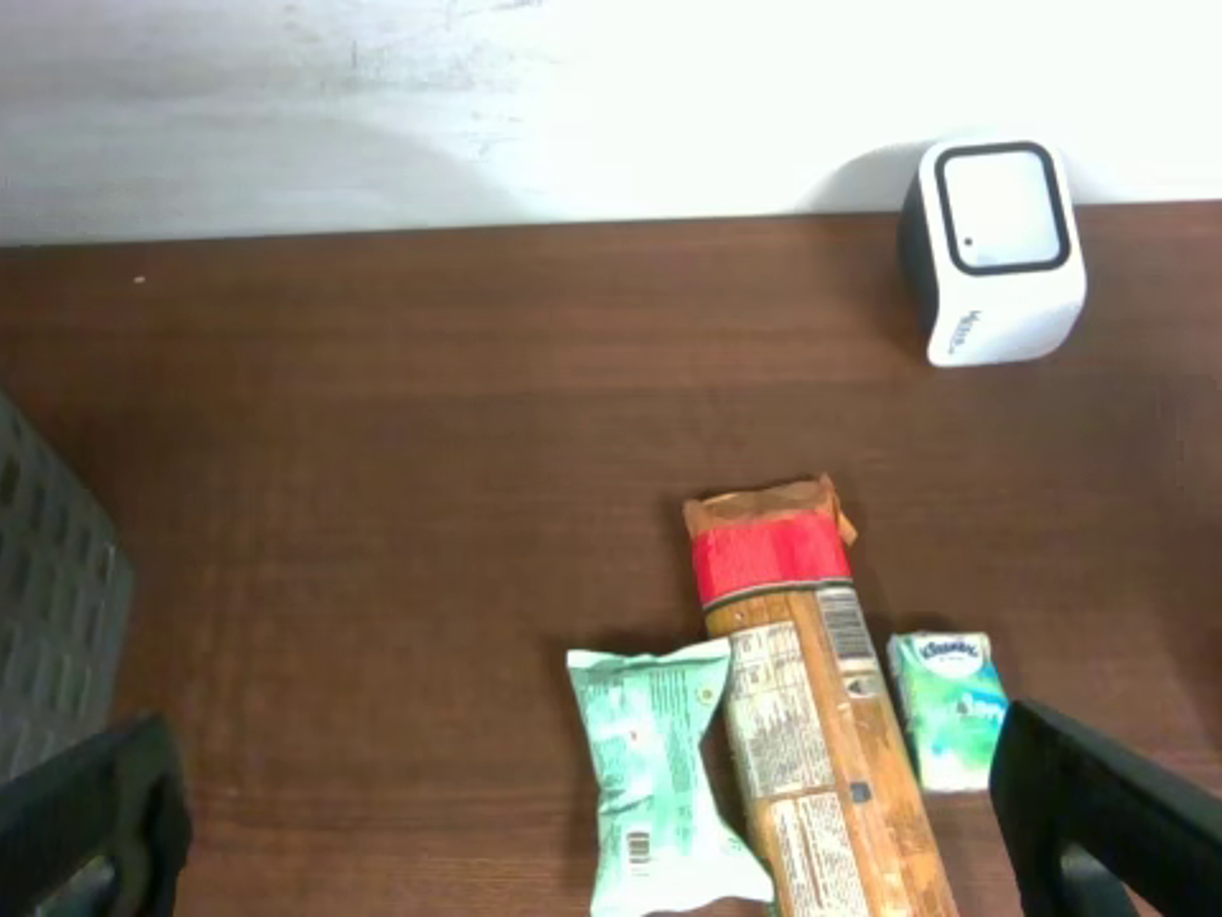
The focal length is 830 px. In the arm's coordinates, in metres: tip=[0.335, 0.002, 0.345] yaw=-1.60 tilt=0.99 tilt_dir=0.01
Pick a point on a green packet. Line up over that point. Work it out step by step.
Green packet: pixel (955, 704)
Where the gripper would land: (629, 898)
Error right in the picture ≈ 0.164 m
Error up in the picture ≈ 0.086 m
Picture right, in the arm's axes = (cos(yaw), sin(yaw)) = (cos(-1.60), sin(-1.60)) = (-0.029, -1.000)
Picture up, in the arm's axes = (-sin(yaw), cos(yaw)) = (1.000, -0.029)
Move = error right · picture right + error up · picture up = 0.164 · (-0.029, -1.000) + 0.086 · (1.000, -0.029) = (0.081, -0.166) m
New position = tip + move = (0.335, 0.002) + (0.081, -0.166) = (0.416, -0.164) m
Length of the move = √(0.081² + (-0.166)²) = 0.185 m
Lined up before moving (within 0.02 m)? 0.185 ≥ 0.02, so no
